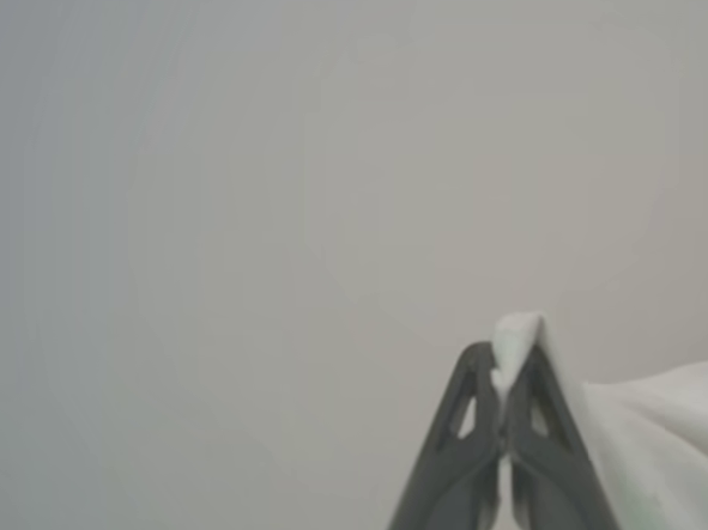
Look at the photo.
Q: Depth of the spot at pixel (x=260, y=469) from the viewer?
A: 401 millimeters
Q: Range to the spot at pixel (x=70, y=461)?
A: 434 millimeters
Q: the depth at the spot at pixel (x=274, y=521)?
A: 396 millimeters
